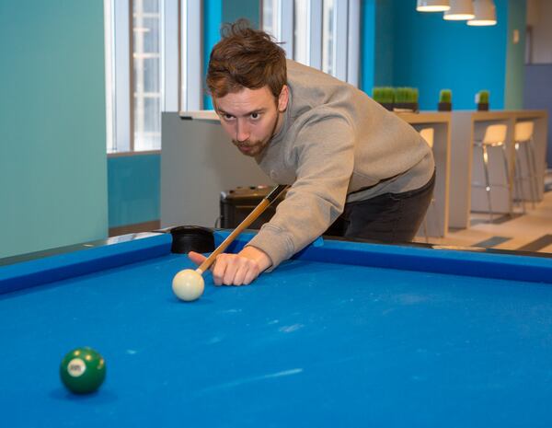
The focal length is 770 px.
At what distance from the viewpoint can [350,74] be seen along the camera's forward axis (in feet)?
28.3

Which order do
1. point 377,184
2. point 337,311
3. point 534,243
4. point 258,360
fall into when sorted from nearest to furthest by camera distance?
point 258,360
point 337,311
point 377,184
point 534,243

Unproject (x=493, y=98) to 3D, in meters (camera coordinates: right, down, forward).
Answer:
(2.43, -1.29, 8.64)

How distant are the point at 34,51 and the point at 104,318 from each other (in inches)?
94.2

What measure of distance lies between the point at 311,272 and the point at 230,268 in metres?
0.21

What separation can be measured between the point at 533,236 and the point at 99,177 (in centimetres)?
305

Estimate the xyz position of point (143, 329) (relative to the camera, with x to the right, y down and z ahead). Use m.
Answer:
(-0.21, 0.18, 1.22)

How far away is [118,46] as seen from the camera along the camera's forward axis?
17.4 ft

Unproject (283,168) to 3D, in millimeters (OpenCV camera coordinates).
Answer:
(21, -123, 2107)

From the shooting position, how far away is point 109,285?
4.99ft

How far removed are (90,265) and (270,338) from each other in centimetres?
58

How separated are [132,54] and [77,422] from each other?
15.7 ft

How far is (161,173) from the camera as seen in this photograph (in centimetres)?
430

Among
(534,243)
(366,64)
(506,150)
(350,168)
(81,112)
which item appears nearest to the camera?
(350,168)

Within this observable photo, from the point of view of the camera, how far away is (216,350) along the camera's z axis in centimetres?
111

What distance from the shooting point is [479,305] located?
1.39m

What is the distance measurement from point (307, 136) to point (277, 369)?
95 cm

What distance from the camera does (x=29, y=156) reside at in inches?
134

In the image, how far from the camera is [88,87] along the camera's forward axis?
3672mm

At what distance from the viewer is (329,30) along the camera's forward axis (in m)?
8.40

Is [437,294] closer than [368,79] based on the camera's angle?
Yes

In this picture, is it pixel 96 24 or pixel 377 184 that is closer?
pixel 377 184

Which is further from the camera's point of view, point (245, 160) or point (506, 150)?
point (506, 150)
